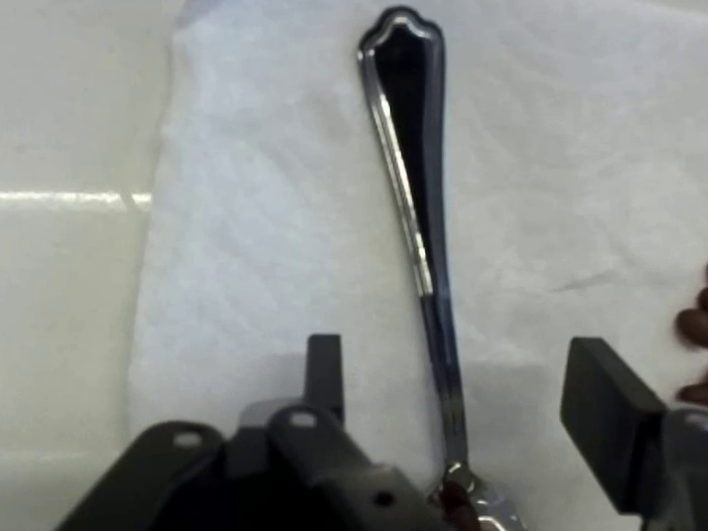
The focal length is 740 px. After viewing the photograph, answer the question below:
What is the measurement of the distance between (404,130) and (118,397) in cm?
9.7

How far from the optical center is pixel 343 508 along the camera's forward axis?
0.092 meters

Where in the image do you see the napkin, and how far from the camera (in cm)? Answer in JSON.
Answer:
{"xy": [261, 242], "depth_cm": 17.9}

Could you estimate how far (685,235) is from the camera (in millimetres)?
189

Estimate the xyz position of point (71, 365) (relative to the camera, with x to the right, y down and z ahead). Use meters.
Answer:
(-0.071, 0.025, 0.182)

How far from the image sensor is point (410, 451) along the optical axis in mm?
195

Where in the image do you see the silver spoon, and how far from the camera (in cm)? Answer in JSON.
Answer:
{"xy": [430, 234], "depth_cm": 18.1}

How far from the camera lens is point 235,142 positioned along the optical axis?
0.174 meters

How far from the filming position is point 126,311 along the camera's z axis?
0.180 m

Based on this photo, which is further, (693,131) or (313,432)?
(693,131)

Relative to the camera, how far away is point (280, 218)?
0.586ft

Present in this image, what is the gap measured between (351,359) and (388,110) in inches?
2.44

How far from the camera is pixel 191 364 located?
0.184 metres

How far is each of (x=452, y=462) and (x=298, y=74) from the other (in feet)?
0.347

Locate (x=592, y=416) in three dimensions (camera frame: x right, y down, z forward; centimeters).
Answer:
(4.8, 3.1, 15.1)

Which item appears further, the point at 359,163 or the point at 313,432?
the point at 359,163

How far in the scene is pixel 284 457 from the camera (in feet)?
0.371

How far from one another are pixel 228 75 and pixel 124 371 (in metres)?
0.077

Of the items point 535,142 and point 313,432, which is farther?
point 535,142
